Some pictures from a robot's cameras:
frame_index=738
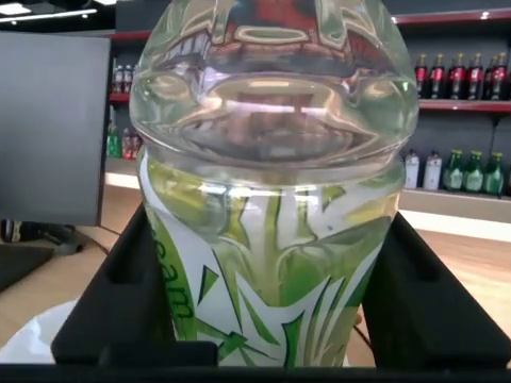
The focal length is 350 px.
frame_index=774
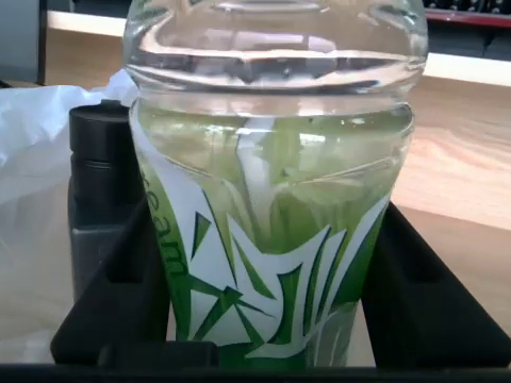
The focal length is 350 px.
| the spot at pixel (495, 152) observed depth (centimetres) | 41.0 |
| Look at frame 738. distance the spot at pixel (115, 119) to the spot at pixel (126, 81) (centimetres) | 27.2 |
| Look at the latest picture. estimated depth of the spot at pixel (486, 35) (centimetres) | 163.7 |
